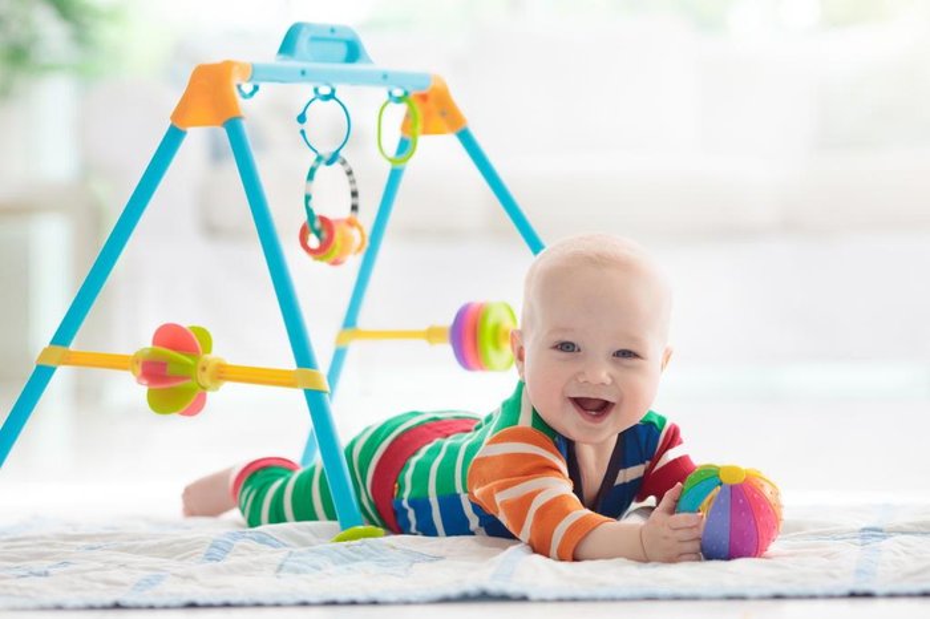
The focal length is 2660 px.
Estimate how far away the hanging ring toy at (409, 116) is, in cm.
231.8
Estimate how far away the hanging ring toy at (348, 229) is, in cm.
226.3
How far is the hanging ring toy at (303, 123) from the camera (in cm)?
219.7
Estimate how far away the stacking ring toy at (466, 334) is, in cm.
232.0
